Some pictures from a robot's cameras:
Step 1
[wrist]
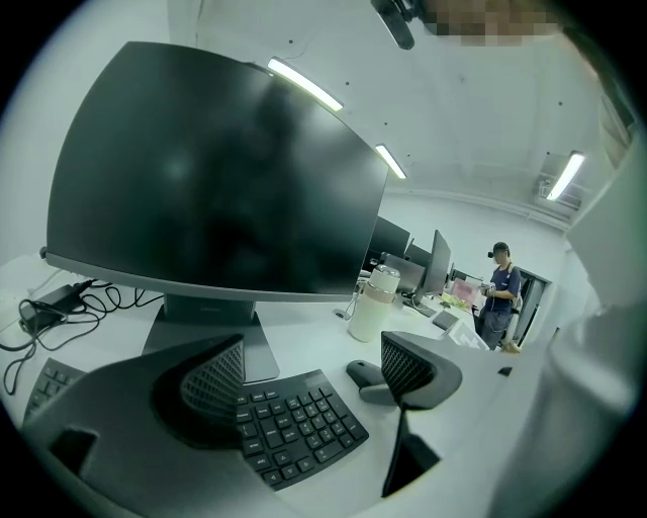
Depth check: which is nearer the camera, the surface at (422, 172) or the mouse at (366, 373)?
The mouse at (366, 373).
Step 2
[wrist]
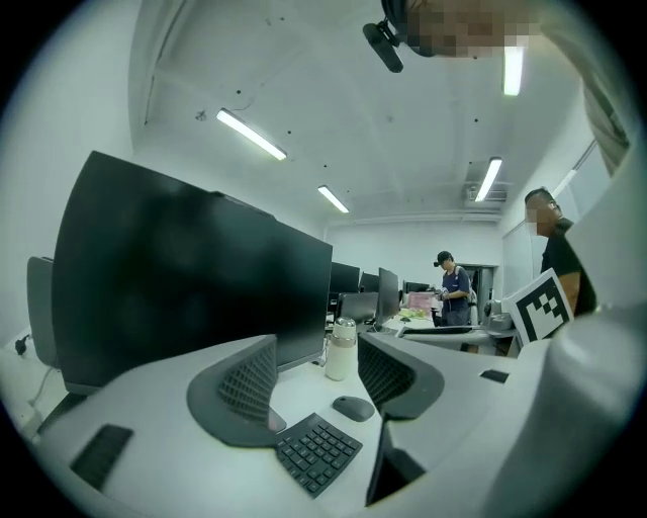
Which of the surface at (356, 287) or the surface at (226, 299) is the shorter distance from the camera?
The surface at (226, 299).
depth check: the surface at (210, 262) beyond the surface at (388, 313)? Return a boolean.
False
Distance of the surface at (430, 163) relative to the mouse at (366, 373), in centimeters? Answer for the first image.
422.2 centimetres.
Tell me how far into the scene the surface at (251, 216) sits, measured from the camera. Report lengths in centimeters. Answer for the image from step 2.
25.0 centimetres.
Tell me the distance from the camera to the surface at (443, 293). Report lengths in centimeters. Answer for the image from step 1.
132.0 centimetres.
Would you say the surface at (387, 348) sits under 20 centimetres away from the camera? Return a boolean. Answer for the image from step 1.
True
